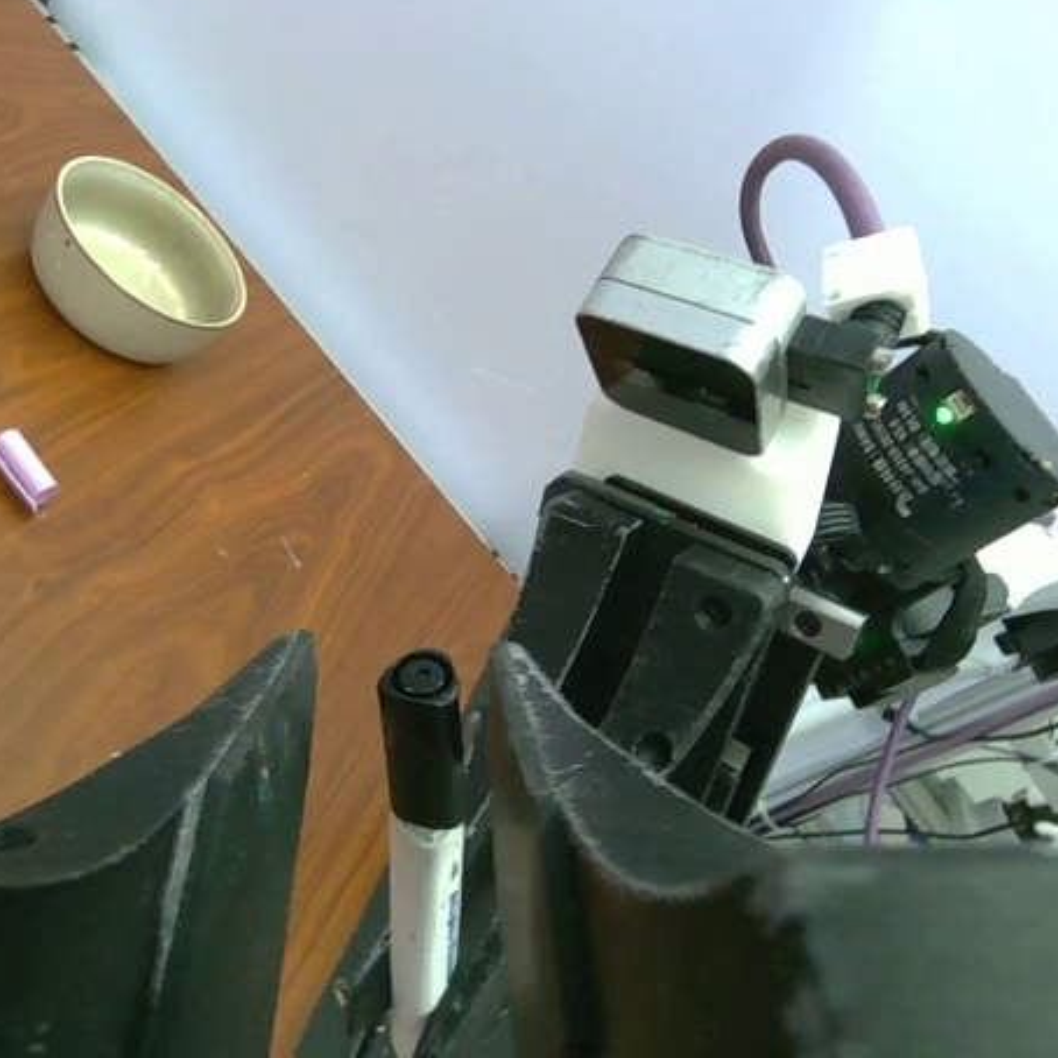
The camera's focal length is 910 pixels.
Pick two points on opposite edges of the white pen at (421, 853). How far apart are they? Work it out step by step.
Physical size ≈ 1.2 cm
Opposite edges: (390, 854), (462, 852)
Size in the image = √((462 - 390)² + (854 - 852)²) = 72 px
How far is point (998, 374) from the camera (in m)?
0.253
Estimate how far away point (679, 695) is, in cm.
19.3
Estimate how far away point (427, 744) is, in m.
0.138
